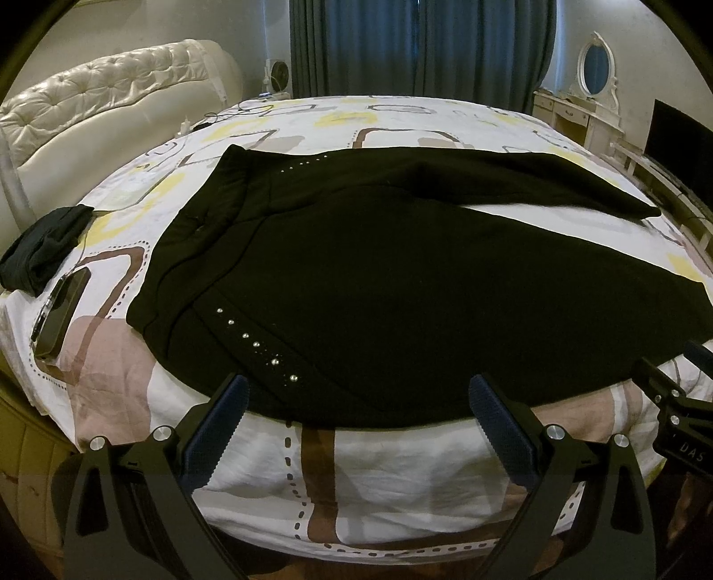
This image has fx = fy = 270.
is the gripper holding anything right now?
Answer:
No, the gripper jaws in the foreground are open with nothing held between them.
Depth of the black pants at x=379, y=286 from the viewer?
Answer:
approx. 8 inches
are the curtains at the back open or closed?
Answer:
The curtains are closed.
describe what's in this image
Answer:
A pair of black pants with small shiny studs lies on a bed with a patterned white sheet, with a phone and a dark cloth to the left, a tufted headboard, curtains and a vanity mirror behind, and gripper parts in the foreground.
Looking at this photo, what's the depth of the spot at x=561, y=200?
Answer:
approx. 13 inches
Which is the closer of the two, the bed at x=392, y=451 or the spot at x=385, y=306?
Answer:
the bed at x=392, y=451
